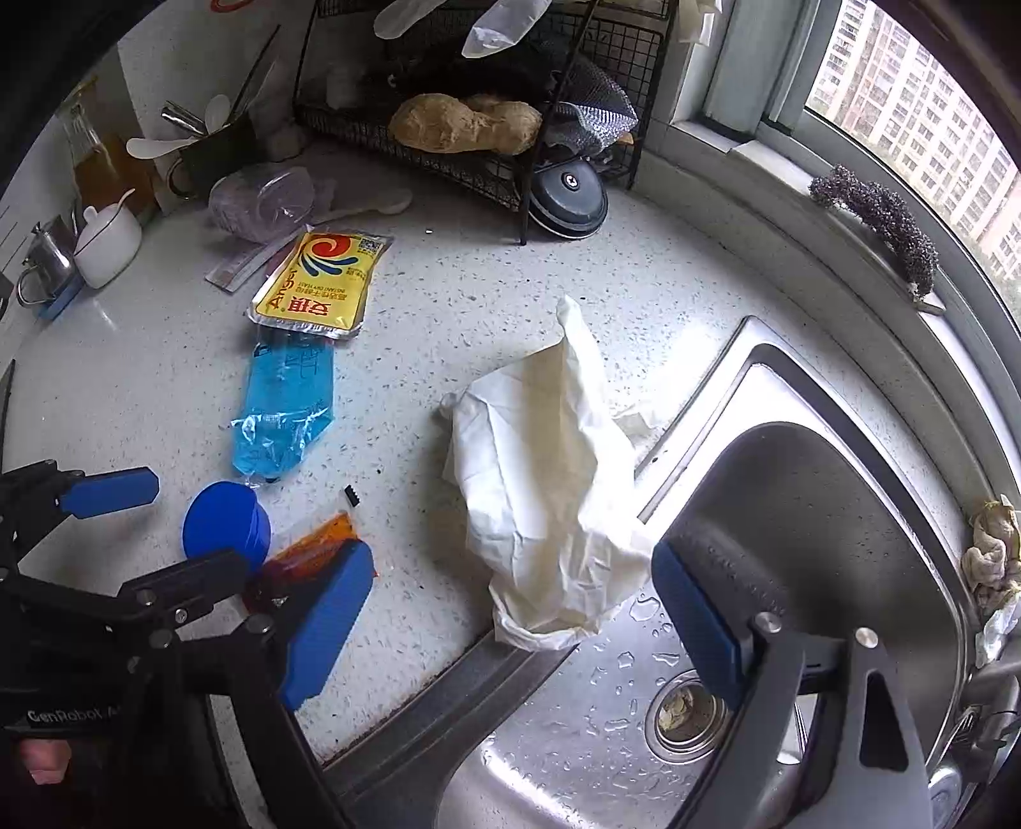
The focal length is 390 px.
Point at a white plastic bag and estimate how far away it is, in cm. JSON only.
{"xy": [540, 462], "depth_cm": 13.4}
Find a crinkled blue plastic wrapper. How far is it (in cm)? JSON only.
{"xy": [288, 401], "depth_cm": 15.6}
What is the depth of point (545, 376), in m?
0.158
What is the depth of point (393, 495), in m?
0.162
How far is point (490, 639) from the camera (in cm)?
13.7
